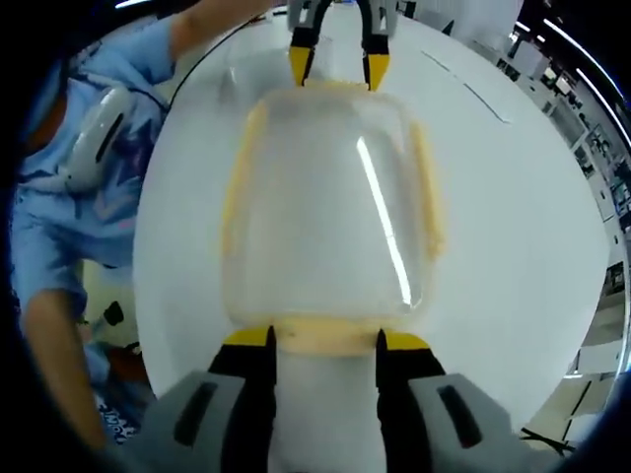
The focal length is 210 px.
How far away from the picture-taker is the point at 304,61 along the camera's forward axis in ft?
0.458

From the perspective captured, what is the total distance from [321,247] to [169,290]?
0.134 m

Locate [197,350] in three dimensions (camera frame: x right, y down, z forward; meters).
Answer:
(-0.098, 0.084, 0.118)

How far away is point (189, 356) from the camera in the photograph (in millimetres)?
116

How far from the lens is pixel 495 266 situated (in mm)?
145

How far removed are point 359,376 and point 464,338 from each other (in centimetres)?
9.0

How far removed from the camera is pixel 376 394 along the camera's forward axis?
113 millimetres

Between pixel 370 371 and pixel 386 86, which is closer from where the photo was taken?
pixel 370 371

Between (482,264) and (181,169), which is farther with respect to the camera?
(181,169)

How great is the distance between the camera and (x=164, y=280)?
0.134m

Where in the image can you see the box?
(325,197)

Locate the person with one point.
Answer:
(69, 187)

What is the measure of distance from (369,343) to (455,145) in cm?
22.9

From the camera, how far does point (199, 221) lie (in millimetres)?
153

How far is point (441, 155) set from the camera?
18.5 centimetres

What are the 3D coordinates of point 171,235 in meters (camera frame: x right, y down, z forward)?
(-0.140, -0.004, 0.148)

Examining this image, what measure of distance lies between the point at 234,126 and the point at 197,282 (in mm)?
170

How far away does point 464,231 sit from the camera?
15.5 centimetres

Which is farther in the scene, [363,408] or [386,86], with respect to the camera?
[386,86]
